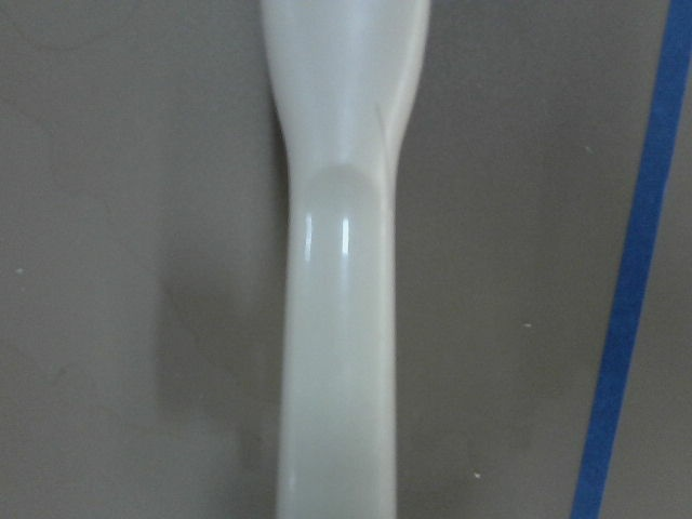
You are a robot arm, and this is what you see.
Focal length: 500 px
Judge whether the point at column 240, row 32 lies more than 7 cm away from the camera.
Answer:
Yes.
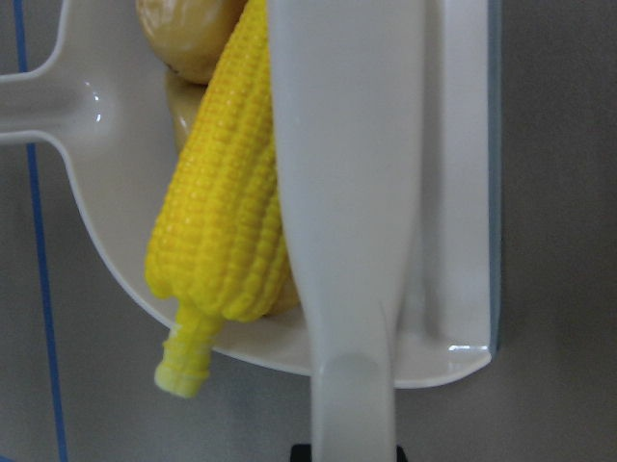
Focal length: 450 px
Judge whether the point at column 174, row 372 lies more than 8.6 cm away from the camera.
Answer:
Yes.
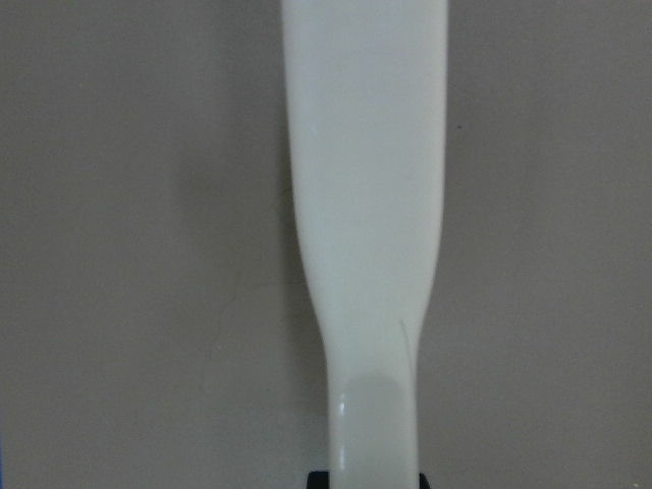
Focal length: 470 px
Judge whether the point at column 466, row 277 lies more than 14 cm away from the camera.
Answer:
Yes.
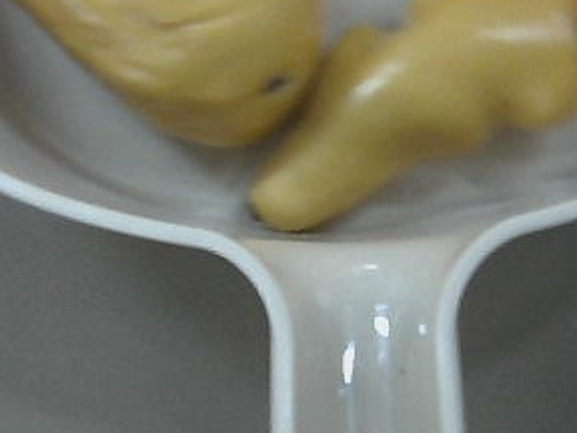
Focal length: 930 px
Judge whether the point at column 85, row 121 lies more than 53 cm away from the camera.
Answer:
No.
